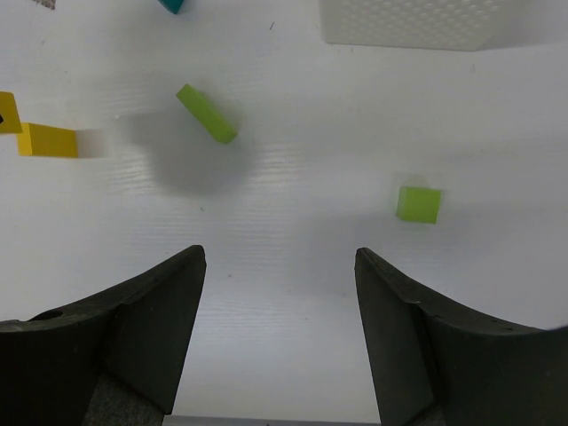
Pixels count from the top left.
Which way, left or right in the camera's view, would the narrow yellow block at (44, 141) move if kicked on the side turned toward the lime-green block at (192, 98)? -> left
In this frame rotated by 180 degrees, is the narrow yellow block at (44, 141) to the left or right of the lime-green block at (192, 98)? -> right
